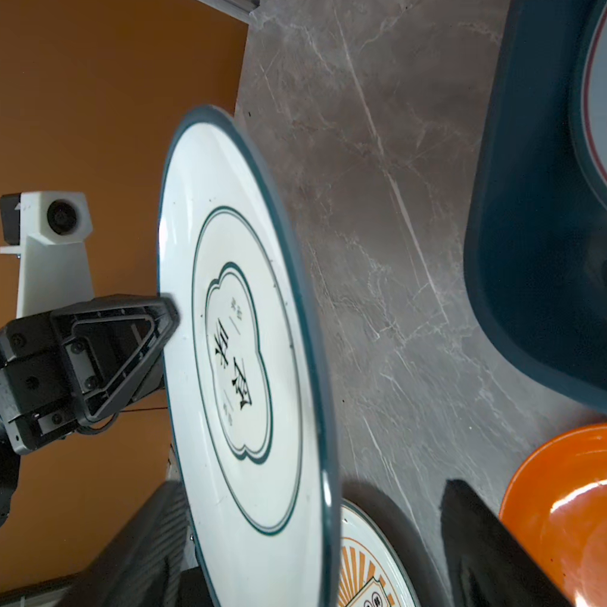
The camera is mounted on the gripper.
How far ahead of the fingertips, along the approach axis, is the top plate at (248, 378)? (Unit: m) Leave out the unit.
0.051
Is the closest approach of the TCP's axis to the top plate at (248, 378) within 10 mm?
no
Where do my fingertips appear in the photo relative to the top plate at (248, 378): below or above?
below
